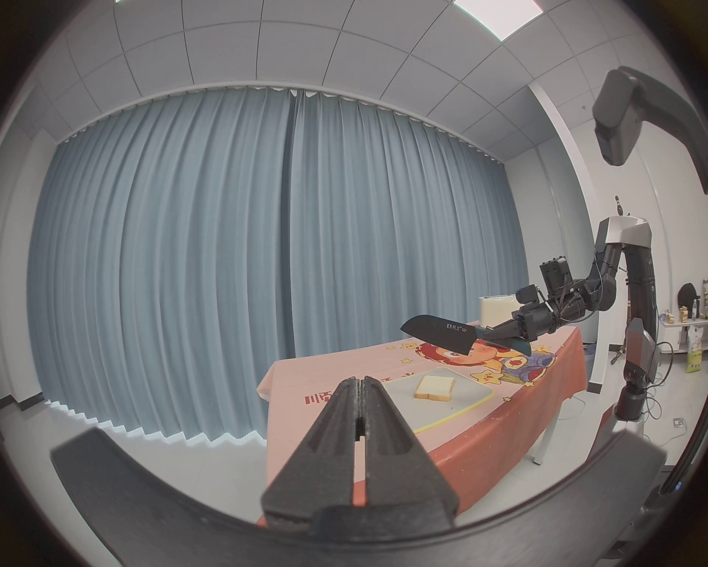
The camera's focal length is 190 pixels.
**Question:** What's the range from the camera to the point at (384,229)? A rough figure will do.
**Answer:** 146cm

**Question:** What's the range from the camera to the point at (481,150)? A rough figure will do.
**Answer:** 212cm

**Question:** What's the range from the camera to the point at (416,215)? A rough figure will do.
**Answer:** 155cm

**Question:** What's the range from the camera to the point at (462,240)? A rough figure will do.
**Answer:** 175cm

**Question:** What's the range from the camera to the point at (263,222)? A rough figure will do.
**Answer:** 113cm

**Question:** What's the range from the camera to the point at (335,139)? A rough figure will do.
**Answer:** 138cm

